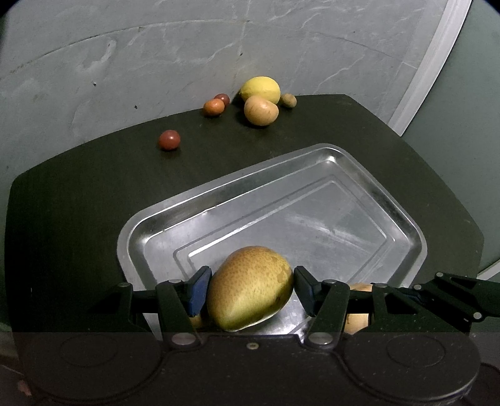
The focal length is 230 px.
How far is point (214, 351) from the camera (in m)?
0.054
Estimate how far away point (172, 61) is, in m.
0.237
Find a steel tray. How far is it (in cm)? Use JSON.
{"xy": [359, 175], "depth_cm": 27.0}
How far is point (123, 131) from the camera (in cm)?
25.1
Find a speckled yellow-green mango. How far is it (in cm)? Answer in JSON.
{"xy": [250, 287], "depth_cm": 11.9}
